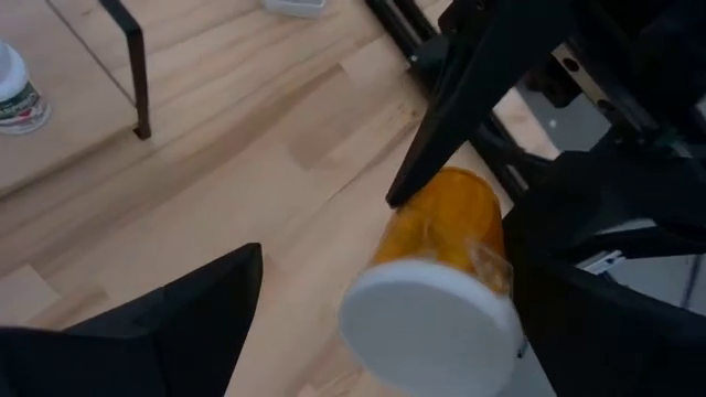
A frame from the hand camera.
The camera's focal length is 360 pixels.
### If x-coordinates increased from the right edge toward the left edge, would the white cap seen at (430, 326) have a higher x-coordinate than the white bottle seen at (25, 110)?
no

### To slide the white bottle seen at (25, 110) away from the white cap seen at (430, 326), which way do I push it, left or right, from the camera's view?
left

